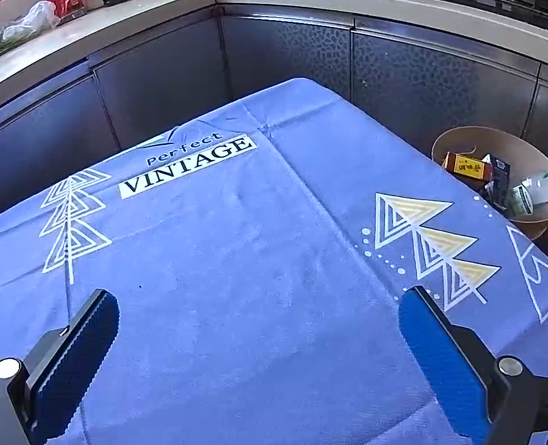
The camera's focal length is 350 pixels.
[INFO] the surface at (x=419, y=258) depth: 29.3 cm
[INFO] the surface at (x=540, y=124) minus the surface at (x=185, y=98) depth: -37.4 cm
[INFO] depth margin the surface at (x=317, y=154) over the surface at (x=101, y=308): 30.1 cm
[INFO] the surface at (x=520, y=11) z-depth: 46.7 cm
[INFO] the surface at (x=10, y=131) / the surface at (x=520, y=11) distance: 102.8 cm
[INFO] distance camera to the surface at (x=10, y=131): 53.1 cm
